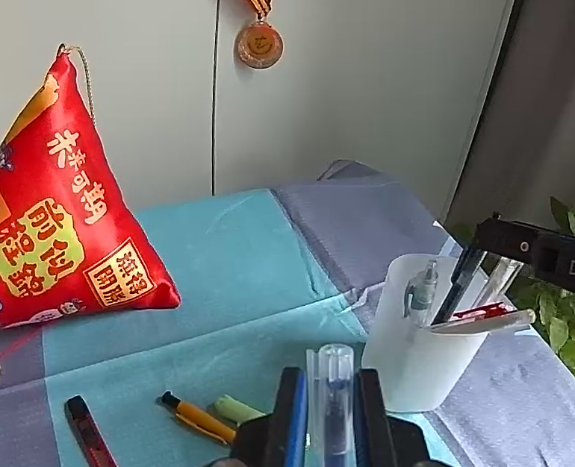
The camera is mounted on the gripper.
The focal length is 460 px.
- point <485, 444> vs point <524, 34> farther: point <524, 34>
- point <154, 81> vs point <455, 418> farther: point <154, 81>
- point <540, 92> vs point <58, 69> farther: point <540, 92>
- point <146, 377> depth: 31 cm
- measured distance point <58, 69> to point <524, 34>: 82 cm
